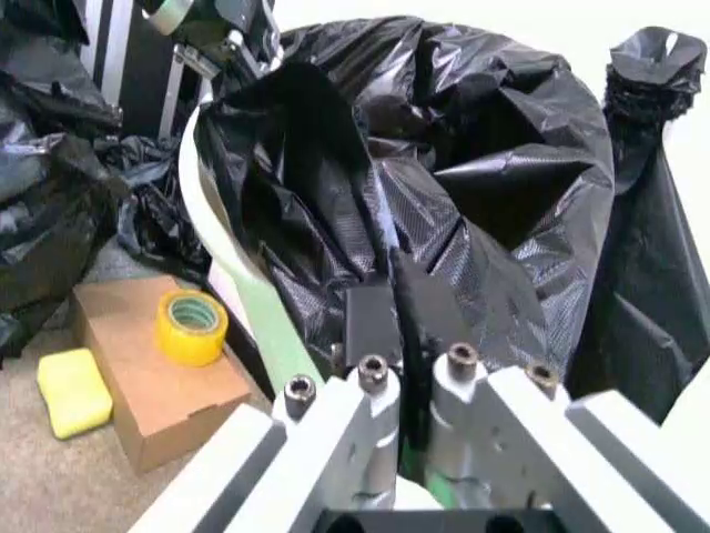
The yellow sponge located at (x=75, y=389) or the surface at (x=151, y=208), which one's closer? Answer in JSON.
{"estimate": "yellow sponge located at (x=75, y=389)"}
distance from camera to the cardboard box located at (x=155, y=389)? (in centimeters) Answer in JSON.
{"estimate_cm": 55.3}
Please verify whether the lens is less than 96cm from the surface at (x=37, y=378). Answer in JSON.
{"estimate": true}
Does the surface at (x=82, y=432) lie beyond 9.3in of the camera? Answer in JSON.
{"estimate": true}
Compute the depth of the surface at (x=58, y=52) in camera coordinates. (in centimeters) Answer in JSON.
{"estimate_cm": 74.6}
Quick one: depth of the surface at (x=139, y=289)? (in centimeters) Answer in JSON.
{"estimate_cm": 69.8}
